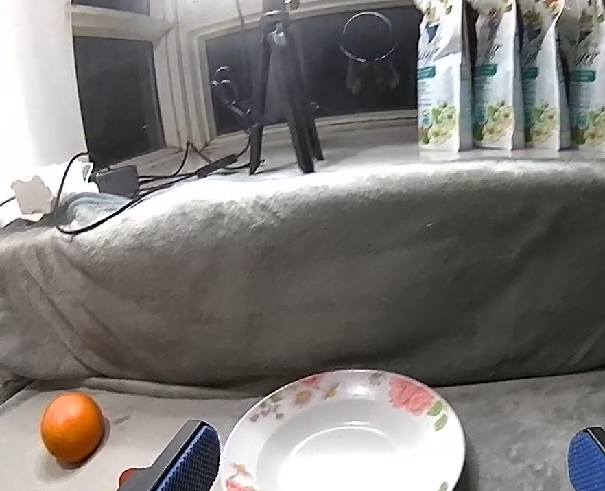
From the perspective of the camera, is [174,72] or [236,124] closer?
[174,72]

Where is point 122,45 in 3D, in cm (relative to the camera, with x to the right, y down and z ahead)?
(-46.9, -50.4, 90.7)

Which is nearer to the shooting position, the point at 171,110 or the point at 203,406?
the point at 203,406

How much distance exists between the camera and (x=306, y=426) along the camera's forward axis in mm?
328

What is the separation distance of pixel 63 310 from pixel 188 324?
178mm

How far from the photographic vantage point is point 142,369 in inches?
17.15

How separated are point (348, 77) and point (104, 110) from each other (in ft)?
2.007

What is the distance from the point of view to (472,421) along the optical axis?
30.2 centimetres

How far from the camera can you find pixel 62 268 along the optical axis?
1.336 feet

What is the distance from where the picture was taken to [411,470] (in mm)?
263

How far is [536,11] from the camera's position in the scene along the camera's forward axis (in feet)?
1.295

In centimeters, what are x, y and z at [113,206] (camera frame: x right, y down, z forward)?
(-19.7, -4.5, 40.6)

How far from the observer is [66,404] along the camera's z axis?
0.350 metres

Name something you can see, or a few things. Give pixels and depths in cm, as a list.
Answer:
- plate (343, 415): 33.0 cm

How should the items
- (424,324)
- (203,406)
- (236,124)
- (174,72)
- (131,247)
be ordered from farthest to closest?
1. (236,124)
2. (174,72)
3. (203,406)
4. (131,247)
5. (424,324)

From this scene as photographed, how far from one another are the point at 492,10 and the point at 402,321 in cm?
38.3

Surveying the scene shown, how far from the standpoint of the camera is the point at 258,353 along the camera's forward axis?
373 mm

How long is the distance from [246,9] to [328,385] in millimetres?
988
